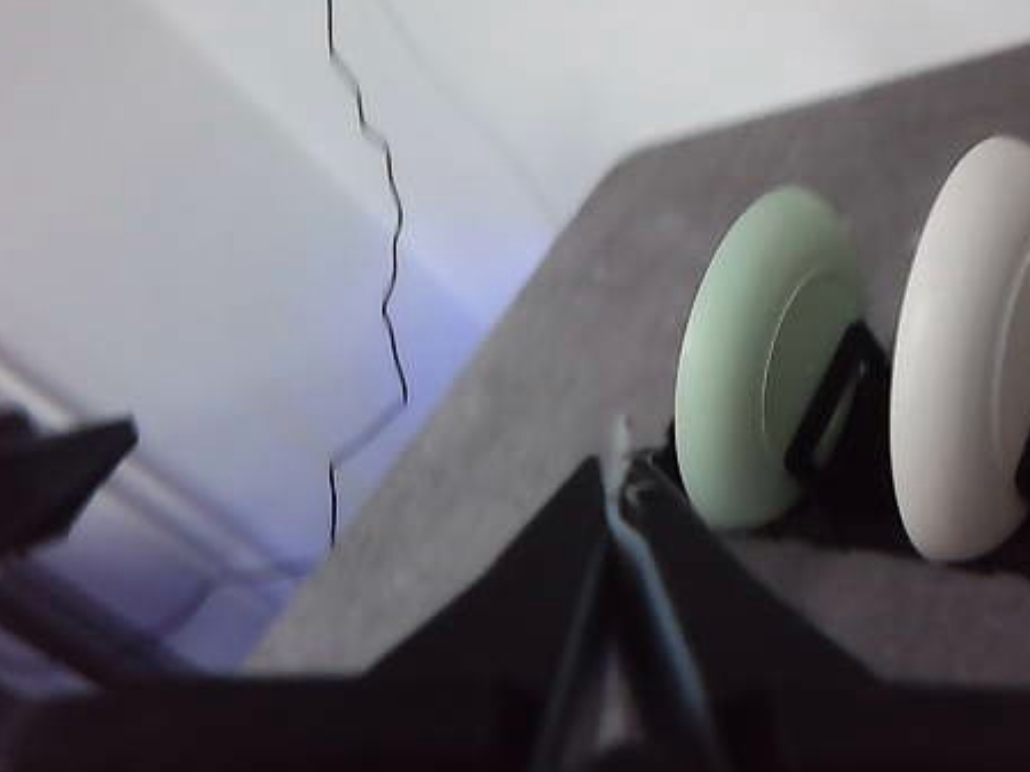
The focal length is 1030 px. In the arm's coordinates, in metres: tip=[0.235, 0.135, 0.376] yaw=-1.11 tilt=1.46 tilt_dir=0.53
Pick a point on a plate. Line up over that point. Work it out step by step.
Plate: pixel (994, 292)
Spot straight below the gripper: below the picture
Gap right in the picture: about 0.066 m
Gap up in the picture: about 0.259 m
Picture right, in the arm's axes = (cos(yaw), sin(yaw)) = (cos(-1.11), sin(-1.11)) = (0.445, -0.896)
Picture up, in the arm's axes = (-sin(yaw), cos(yaw)) = (0.896, 0.445)
Move = gap right * picture right + gap up * picture up = 0.066 * (0.445, -0.896) + 0.259 * (0.896, 0.445) = (0.261, 0.056) m
Target = tip + move = (0.235, 0.135) + (0.261, 0.056) = (0.496, 0.191) m
Distance to move = sqrt(0.261^2 + 0.056^2) = 0.267 m
Lined up already (within 0.02 m)? 0.267 >= 0.02, so no
